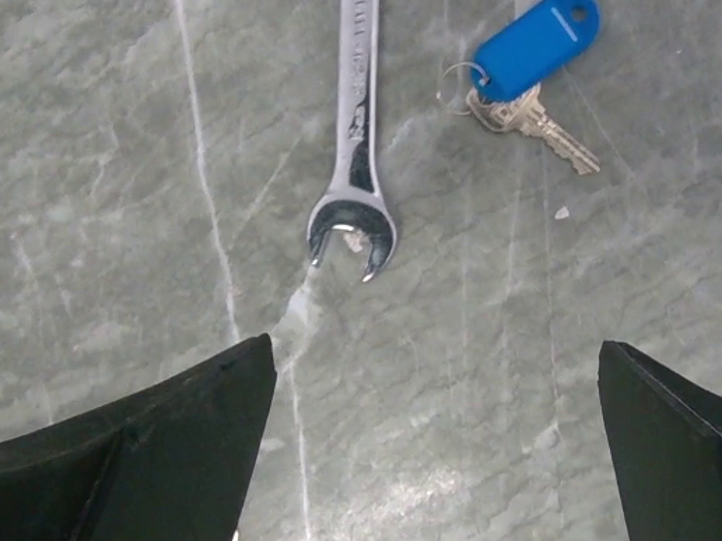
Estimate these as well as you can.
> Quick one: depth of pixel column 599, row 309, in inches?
It's about 8.4 inches away.
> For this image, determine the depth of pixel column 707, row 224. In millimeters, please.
Maybe 202 millimeters.
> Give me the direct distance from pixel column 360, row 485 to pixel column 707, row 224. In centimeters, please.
It's about 16.4 centimeters.
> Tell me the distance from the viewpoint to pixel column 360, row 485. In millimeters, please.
Looks like 238 millimeters.
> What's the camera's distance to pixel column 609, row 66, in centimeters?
It's about 20.2 centimeters away.
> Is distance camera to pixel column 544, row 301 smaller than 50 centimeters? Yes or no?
yes
